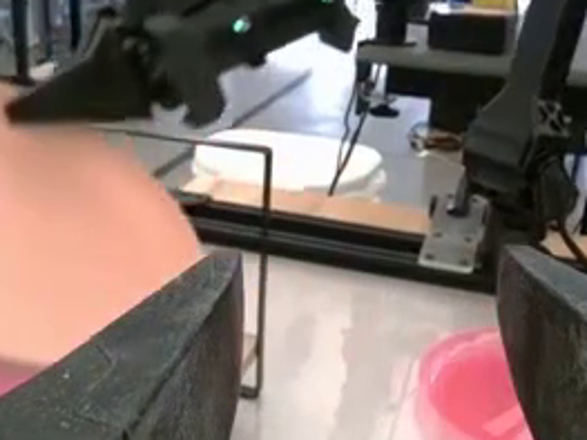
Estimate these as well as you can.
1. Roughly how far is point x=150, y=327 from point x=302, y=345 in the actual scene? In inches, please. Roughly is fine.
~20 inches
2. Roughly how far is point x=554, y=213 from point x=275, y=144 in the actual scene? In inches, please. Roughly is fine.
~41 inches
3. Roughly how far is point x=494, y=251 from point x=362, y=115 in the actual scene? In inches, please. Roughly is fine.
~18 inches
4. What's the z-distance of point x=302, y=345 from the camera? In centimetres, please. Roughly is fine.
~57 centimetres
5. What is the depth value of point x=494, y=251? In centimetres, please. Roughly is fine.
~67 centimetres
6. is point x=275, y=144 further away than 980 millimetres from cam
yes
